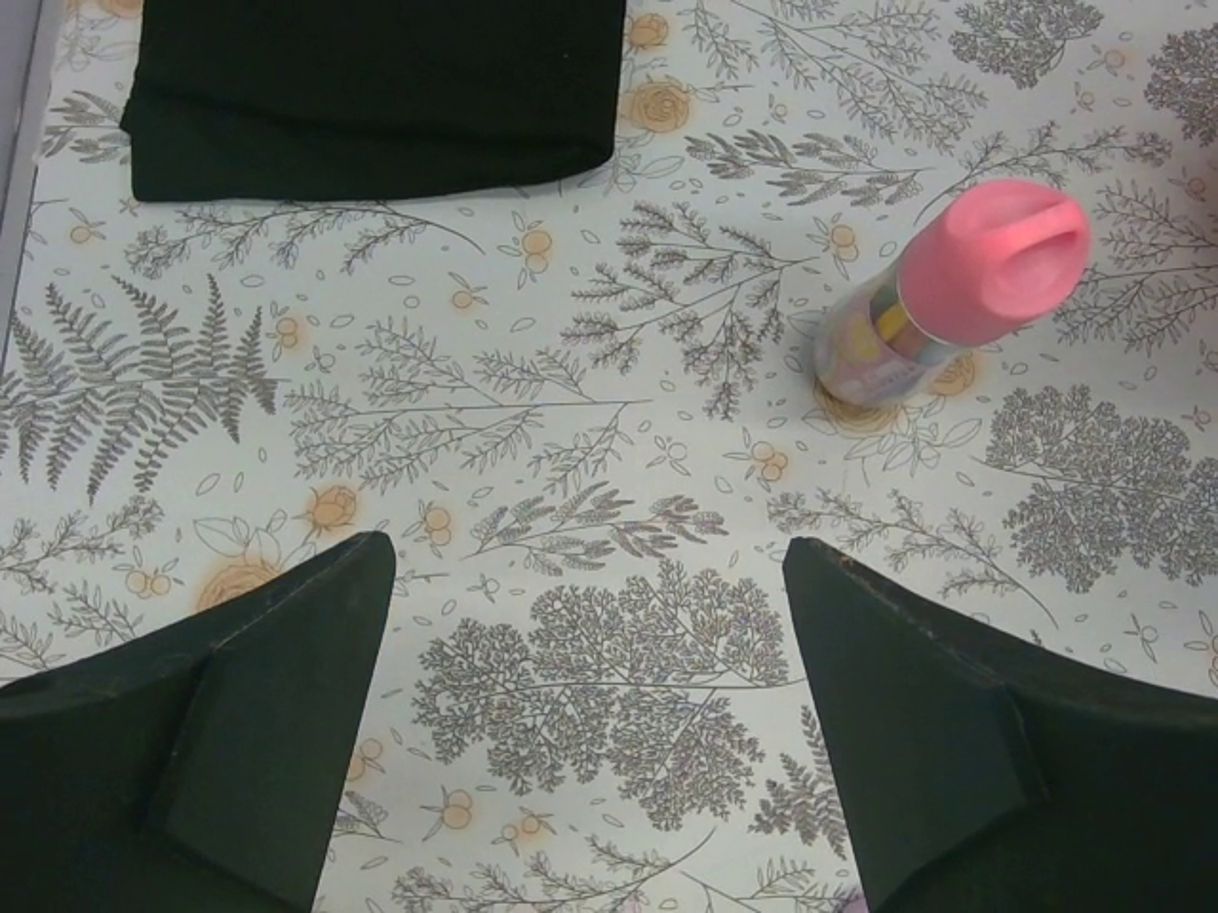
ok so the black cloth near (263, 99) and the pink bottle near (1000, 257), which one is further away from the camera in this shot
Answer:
The black cloth, by depth.
